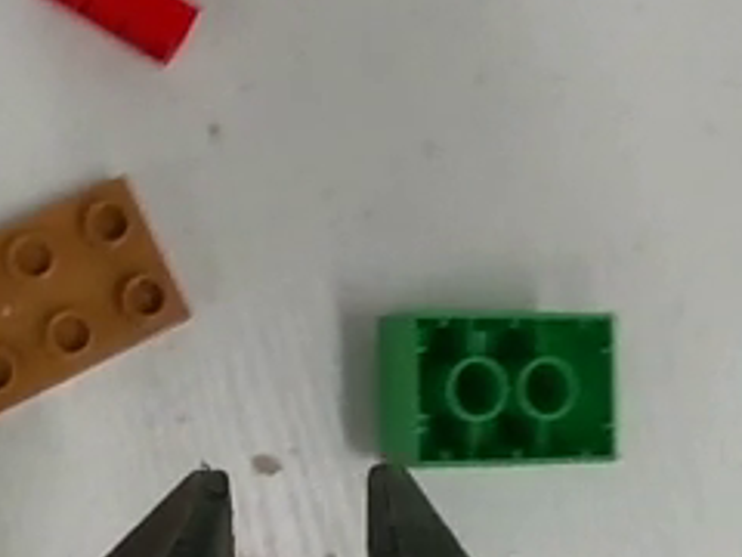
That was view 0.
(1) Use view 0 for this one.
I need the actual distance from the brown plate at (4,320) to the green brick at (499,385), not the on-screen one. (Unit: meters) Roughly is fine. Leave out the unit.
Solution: 0.10
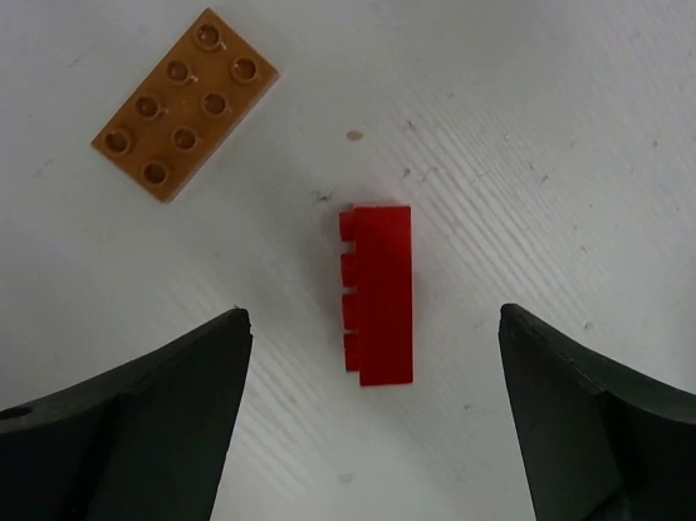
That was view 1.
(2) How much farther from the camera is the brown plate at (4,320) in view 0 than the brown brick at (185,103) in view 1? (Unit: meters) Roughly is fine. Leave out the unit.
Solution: 0.06
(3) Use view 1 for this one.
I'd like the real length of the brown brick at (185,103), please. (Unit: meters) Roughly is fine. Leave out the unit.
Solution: 0.06
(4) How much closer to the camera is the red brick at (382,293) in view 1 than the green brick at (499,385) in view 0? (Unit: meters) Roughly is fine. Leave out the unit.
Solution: 0.08
